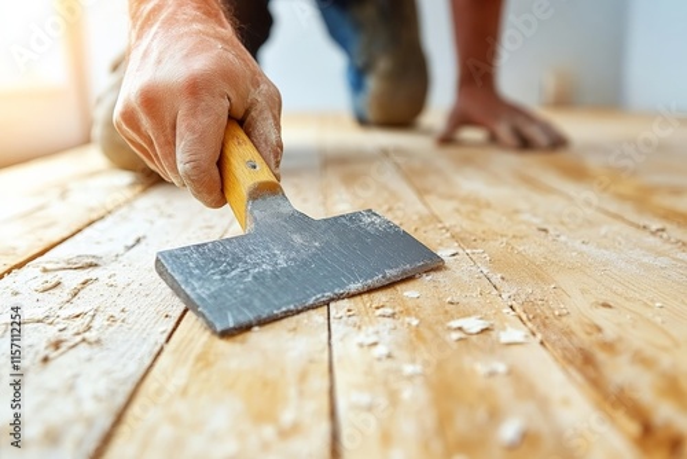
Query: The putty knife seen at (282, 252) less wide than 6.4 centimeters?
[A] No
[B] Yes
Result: A
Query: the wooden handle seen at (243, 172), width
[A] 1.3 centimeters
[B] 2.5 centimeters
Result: B
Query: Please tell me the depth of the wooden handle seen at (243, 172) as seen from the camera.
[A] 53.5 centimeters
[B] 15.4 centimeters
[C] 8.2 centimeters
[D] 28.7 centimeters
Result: A
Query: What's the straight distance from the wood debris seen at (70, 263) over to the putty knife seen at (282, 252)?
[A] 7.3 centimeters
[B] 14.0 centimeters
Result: B
